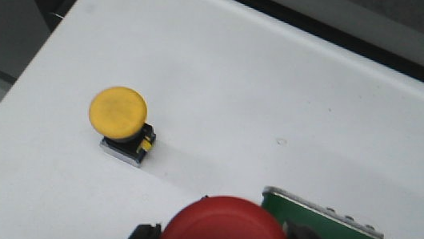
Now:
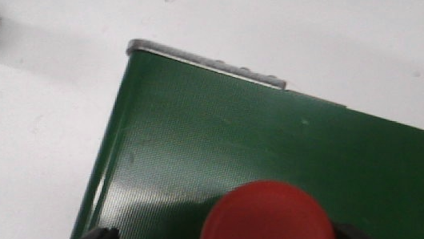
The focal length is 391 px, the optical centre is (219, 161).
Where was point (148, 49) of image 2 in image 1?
[280, 195]
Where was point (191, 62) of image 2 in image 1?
[313, 209]
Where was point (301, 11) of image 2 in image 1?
[383, 165]
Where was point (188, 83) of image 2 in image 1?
[309, 224]
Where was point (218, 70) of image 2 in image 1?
[332, 218]
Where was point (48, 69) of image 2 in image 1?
[184, 183]
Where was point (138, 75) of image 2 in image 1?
[273, 213]
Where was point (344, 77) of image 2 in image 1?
[416, 224]
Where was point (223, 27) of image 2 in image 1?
[321, 169]
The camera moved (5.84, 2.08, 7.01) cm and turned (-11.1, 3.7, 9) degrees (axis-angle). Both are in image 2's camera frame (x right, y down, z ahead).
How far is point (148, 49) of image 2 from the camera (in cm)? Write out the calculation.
Match in image 1: (280, 195)
Lens distortion: small
Corrected for the turn = (280, 195) rotated by (11.1, -3.7, -9) degrees = (253, 111)
Parallax in x = 253 − 148 = 105 px
Pixels from centre = 253 − 219 = 34 px
Depth = (focal length × move right − pixels from centre × move ahead) ÷ parallax = (391 × 5.84 − 34 × 7.01) ÷ 105 = (2283.44 − 238.34) ÷ 105 = 2045.1 ÷ 105 = 19.5 cm
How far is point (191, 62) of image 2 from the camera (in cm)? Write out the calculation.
Match in image 1: (313, 209)
Lens distortion: small
Corrected for the turn = (313, 209) rotated by (11.1, -3.7, -9) degrees = (287, 120)
Parallax in x = 287 − 191 = 96 px
Pixels from centre = 287 − 219 = 68 px
Depth = (focal length × move right − pixels from centre × move ahead) ÷ parallax = (391 × 5.84 − 68 × 7.01) ÷ 96 = (2283.44 − 476.68) ÷ 96 = 1806.76 ÷ 96 = 18.8 cm
